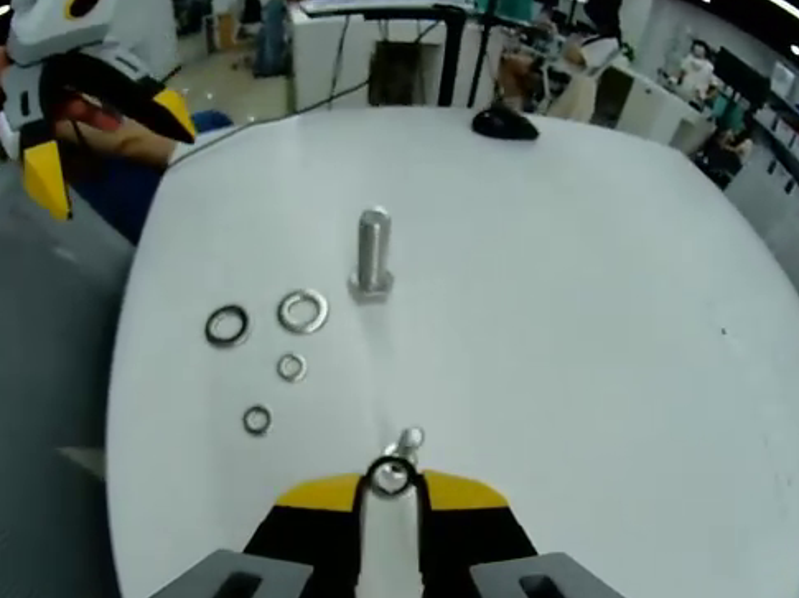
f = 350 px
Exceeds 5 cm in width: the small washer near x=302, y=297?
No.

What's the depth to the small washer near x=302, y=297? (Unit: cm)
24.9 cm.

